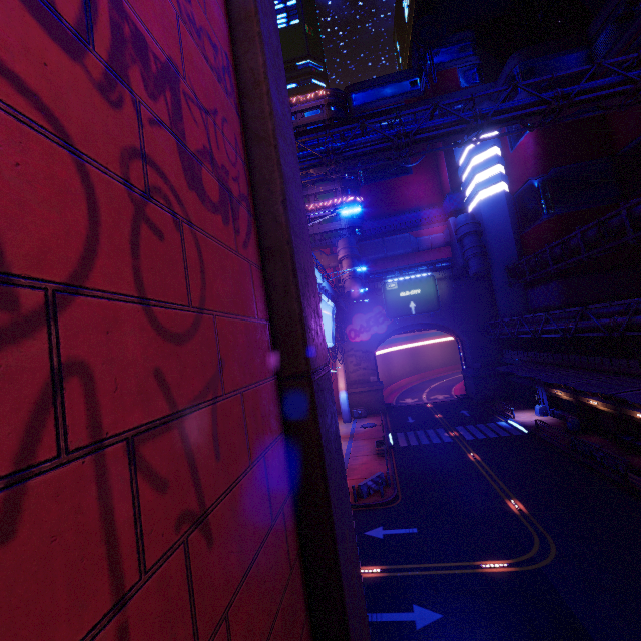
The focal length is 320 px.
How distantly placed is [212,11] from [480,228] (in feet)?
153

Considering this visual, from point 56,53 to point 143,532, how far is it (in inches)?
66.9

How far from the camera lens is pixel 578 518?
16.7m

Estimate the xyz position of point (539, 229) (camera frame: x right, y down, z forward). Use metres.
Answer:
(25.33, -10.49, 37.09)

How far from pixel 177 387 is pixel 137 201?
33.1 inches

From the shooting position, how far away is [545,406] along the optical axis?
3362cm

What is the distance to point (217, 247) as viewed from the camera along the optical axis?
6.99ft

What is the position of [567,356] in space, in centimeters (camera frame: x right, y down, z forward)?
(2215, 319, 2875)

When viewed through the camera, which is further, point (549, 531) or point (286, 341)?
point (549, 531)

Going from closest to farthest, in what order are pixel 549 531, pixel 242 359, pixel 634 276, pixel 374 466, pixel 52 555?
pixel 52 555 → pixel 242 359 → pixel 549 531 → pixel 374 466 → pixel 634 276

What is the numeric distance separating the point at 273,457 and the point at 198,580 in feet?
3.76

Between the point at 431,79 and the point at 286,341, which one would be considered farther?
the point at 431,79

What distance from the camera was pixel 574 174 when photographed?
116ft

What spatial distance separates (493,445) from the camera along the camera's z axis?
28.2 m

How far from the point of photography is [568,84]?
1419 inches

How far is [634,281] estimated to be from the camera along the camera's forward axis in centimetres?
3303

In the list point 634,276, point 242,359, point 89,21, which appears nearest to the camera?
point 89,21

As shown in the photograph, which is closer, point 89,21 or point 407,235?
point 89,21

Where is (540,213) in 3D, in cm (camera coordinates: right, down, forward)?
(2529, -1227, 3688)

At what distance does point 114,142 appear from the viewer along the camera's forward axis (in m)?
1.32

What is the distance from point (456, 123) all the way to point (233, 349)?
84.6ft

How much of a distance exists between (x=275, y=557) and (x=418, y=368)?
252 feet

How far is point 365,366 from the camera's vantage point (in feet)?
154
